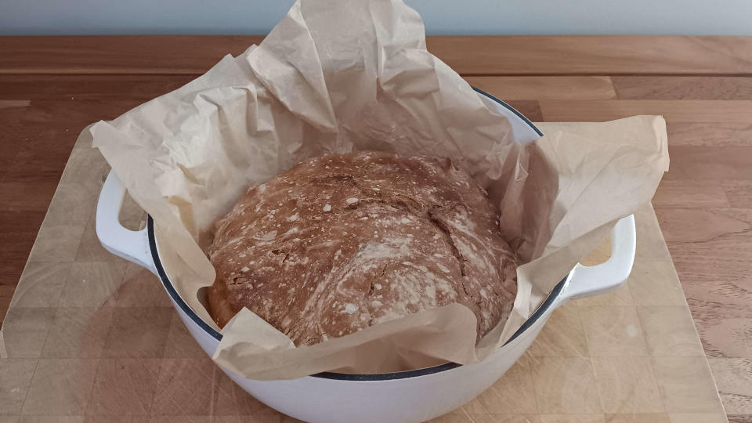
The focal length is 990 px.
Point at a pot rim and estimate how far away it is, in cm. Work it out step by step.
Location: (353, 375)
Opposite edges: (181, 309), (560, 291)
Apparent span = √((560 - 181)² + (309 - 291)²) = 379 px
Real span ≈ 21.9 cm
Depth = focal length × real span / apparent span = 990 × 21.9 / 379 = 57.2 cm
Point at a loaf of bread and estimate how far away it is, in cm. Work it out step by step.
Location: (362, 246)
Opposite edges: (209, 255), (500, 239)
Apparent span = √((500 - 209)² + (255 - 239)²) = 291 px
Real span ≈ 19.3 cm
Depth = focal length × real span / apparent span = 990 × 19.3 / 291 = 65.7 cm
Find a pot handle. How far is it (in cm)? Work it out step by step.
Location: (117, 231)
Opposite edges: (102, 186), (155, 274)
Apparent span = √((155 - 102)² + (274 - 186)²) = 103 px
Real span ≈ 6.3 cm
Depth = focal length × real span / apparent span = 990 × 6.3 / 103 = 60.6 cm
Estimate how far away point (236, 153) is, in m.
0.73
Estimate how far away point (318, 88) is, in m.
0.73
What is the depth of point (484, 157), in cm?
73.4
